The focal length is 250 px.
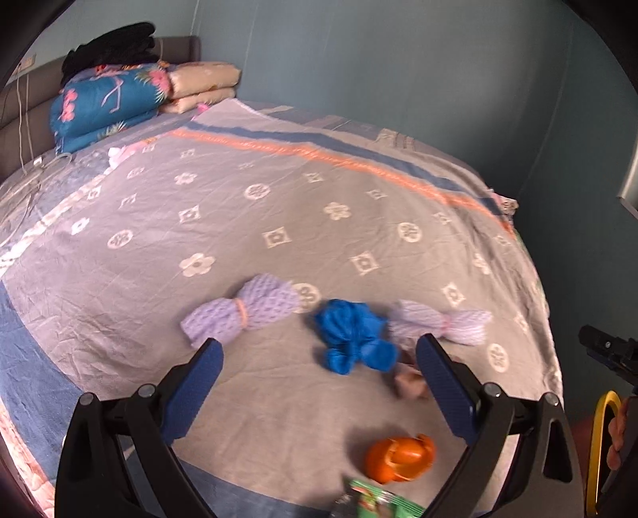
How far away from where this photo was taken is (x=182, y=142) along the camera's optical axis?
0.533 m

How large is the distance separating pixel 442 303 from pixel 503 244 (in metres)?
0.267

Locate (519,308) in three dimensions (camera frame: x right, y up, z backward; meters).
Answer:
(0.376, -0.070, -0.341)

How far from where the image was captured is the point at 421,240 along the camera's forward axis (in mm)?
401

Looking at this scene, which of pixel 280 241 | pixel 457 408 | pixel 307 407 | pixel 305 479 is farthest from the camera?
pixel 280 241

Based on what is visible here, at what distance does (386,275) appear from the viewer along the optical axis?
0.348 metres

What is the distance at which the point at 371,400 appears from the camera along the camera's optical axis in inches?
8.68

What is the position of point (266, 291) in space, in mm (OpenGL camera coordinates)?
(-56, -22, -258)

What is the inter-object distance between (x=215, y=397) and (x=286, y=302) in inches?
4.96

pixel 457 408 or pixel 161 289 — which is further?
pixel 161 289

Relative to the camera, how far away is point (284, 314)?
26.0cm

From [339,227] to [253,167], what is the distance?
0.837ft

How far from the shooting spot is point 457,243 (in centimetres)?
41.5

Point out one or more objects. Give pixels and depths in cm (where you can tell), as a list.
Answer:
- green packet (379, 500)
- pink crumpled wrapper (407, 383): 21.9 cm
- crumpled blue bag (353, 339): 24.0 cm
- orange peel (401, 458): 15.5 cm

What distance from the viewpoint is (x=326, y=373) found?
236 mm

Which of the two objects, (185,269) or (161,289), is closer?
(161,289)

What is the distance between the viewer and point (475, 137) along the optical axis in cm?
109.5

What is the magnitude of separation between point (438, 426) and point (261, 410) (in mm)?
188
